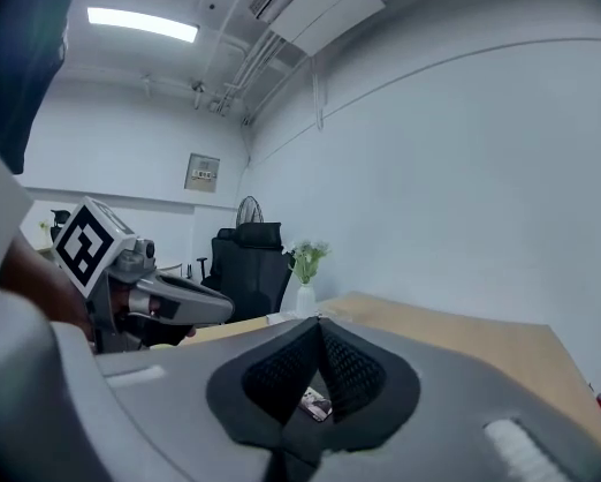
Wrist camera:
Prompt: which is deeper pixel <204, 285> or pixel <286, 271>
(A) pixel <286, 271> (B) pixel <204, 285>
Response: (B)

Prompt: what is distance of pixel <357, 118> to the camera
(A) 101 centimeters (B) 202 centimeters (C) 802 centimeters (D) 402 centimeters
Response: (A)

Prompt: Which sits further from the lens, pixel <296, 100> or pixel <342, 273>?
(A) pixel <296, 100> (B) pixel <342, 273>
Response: (A)

